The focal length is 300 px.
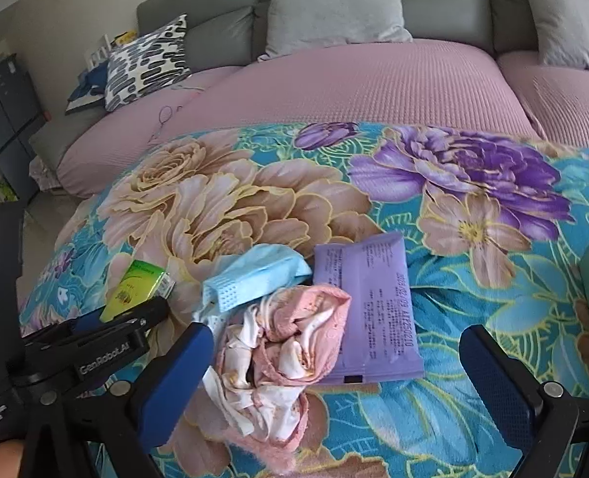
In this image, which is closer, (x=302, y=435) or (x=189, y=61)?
(x=302, y=435)

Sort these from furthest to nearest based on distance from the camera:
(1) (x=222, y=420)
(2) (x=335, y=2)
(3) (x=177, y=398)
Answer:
(2) (x=335, y=2) > (1) (x=222, y=420) > (3) (x=177, y=398)

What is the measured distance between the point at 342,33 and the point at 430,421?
30.12 inches

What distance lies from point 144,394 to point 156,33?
4.400 ft

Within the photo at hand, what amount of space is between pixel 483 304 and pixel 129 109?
43.76 inches

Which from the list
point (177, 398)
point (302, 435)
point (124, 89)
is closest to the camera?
point (177, 398)

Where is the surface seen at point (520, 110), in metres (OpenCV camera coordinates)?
(0.331, -0.198, 0.320)

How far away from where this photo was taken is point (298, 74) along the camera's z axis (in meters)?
0.519

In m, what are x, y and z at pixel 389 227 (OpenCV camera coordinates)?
(0.070, -0.009, 0.211)

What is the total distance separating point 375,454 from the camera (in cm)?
11.7

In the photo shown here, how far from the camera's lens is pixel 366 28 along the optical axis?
0.573 meters

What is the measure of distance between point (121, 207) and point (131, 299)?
0.196 m

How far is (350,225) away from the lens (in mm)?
224

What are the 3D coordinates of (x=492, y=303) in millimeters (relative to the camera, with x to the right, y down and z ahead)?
(118, 40, 147)

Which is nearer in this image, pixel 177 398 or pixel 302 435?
pixel 177 398

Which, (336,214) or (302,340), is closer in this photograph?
(302,340)

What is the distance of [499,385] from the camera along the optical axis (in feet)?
0.212

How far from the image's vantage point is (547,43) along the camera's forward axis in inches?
14.15

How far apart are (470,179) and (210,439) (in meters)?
0.278

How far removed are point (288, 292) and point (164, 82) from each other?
3.549ft

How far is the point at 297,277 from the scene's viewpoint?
0.178m

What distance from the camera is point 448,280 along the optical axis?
16.9 cm

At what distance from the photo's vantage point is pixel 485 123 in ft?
0.975
